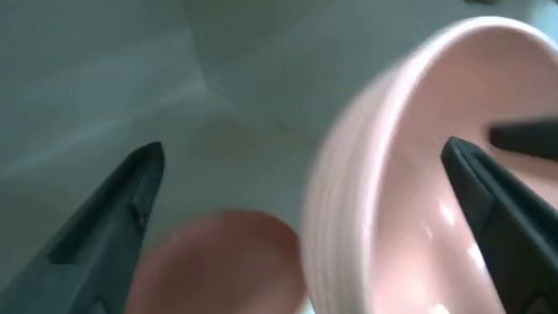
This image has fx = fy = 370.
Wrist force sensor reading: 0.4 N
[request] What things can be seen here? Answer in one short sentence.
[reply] There are two dark gripper fingers, a pink open container, another pink rounded object and a grey-green background.
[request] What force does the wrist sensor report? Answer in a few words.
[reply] 0.4 N
[request] What's the extra depth of pixel (54, 171) beyond the smaller red bowl @ (215, 281) in cm? A rough figure will do. Digits only.
[reply] 19
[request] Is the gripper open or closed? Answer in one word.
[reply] Open
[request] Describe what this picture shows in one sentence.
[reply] A close, blurry view shows two dark gripper fingers spread apart around the rim of a pink, rounded, open container, with another pink object nearby on a grey-green surface.
